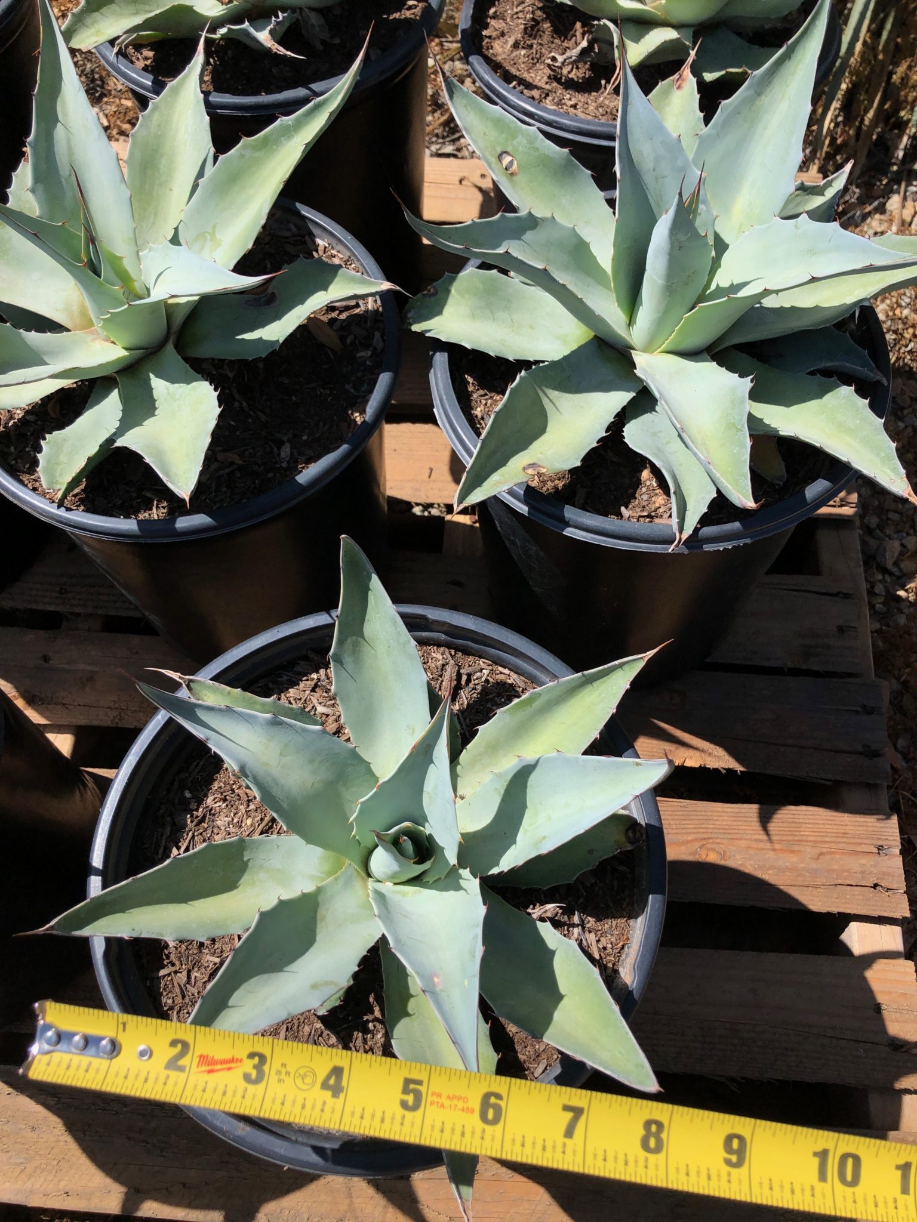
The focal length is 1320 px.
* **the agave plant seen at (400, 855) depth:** 41 centimeters
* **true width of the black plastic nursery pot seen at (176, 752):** 20 centimeters
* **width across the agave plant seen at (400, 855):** 20 centimeters
